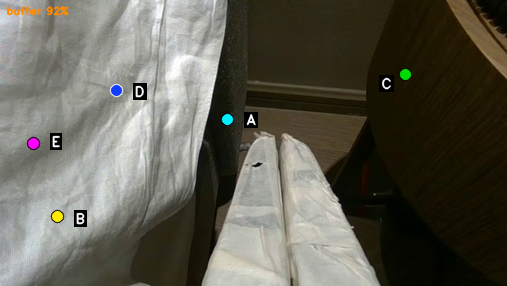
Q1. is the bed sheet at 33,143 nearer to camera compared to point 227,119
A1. yes

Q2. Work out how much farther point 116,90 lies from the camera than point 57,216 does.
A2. 0.038 m, approximately.

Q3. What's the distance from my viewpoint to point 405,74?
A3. Roughly 0.298 m from the viewpoint.

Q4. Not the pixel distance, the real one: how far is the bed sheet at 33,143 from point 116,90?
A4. roughly 0.052 m

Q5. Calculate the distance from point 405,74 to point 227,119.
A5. roughly 0.275 m

